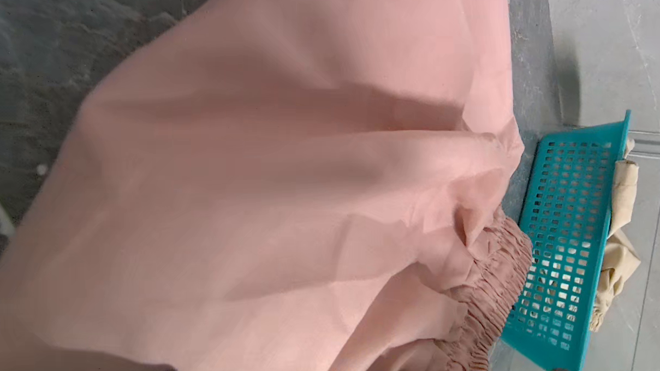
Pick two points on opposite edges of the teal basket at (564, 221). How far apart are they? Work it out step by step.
Actual size ≈ 29.4 cm
Edges: (538, 364), (583, 128)
Apparent size = sqrt((583 - 538)^2 + (364 - 128)^2) = 240 px
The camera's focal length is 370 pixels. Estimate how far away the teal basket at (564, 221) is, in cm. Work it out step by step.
Depth = focal length * actual size / apparent size = 370 * 29.4 / 240 = 45.3 cm
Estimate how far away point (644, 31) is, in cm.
48.1
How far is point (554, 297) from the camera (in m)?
0.45
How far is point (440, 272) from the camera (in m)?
0.19
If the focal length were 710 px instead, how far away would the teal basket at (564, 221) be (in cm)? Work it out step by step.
Depth = focal length * actual size / apparent size = 710 * 29.4 / 240 = 87.0 cm
